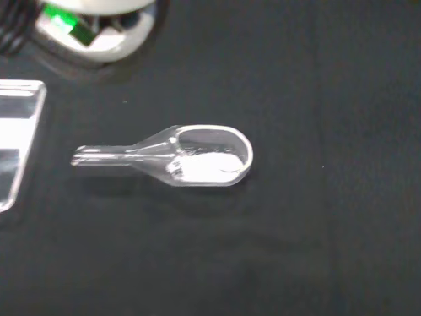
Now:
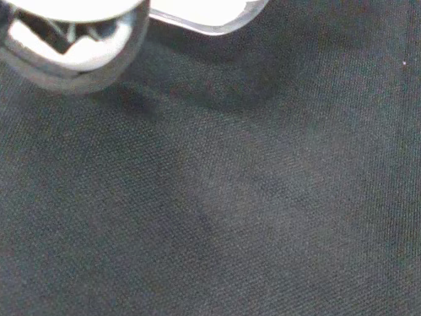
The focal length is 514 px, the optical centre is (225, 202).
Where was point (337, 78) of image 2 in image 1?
[293, 183]
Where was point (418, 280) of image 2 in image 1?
[349, 266]
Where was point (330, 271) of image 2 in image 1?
[308, 272]
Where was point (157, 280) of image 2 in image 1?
[237, 295]
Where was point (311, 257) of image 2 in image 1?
[299, 268]
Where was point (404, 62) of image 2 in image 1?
[323, 166]
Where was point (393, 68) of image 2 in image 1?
[319, 170]
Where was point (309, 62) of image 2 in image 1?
[278, 180]
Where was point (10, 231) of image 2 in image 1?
[176, 290]
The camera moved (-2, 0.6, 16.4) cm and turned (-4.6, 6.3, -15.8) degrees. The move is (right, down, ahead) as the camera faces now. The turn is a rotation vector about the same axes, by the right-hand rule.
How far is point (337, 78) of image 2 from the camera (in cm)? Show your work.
Same point in image 1: (293, 183)
Lens distortion: small
With the camera's turn undone = (293, 183) rotated by (4.6, -6.3, 15.8) degrees = (245, 154)
Shift in x = 245 - 337 = -92 px
Pixels from centre = 245 - 225 = 20 px
Depth = (focal length * move right - pixels from centre * move ahead) / shift = (514 * (-2) - 20 * 16.4) / (-92) = (-1028 - 328) / (-92) = -1356 / (-92) = 14.7 cm
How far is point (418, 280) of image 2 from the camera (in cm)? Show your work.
Same point in image 1: (349, 266)
Lens distortion: small
With the camera's turn undone = (349, 266) rotated by (4.6, -6.3, 15.8) degrees = (275, 247)
Shift in x = 275 - 418 = -143 px
Pixels from centre = 275 - 225 = 50 px
Depth = (focal length * move right - pixels from centre * move ahead) / shift = (514 * (-2) - 50 * 16.4) / (-143) = (-1028 - 820) / (-143) = -1848 / (-143) = 12.9 cm
